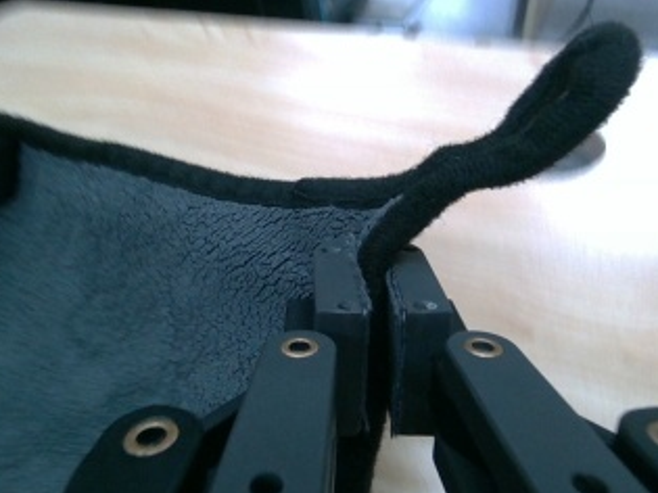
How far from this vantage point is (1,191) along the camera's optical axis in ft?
0.535

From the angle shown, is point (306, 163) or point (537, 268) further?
point (306, 163)

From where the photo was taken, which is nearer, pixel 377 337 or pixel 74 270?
pixel 377 337

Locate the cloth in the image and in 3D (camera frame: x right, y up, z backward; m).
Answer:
(124, 270), at (-0.072, -0.008, -0.158)

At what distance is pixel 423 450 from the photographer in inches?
5.67

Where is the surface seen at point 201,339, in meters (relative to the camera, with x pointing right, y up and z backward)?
(-0.039, -0.029, -0.140)

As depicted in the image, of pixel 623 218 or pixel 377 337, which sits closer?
pixel 377 337

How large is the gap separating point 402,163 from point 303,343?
0.169 meters

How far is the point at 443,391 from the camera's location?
0.071 metres

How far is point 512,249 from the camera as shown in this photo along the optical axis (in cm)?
18.4

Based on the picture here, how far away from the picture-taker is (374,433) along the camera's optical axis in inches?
3.66

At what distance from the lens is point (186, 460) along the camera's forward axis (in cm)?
5.2

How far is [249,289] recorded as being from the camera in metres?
0.128

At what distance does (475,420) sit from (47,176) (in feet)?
0.551

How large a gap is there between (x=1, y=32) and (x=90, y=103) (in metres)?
0.220

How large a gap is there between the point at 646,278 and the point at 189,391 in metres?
0.165

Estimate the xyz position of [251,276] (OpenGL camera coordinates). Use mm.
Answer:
(-22, -8, -128)

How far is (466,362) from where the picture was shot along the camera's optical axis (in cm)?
6.7
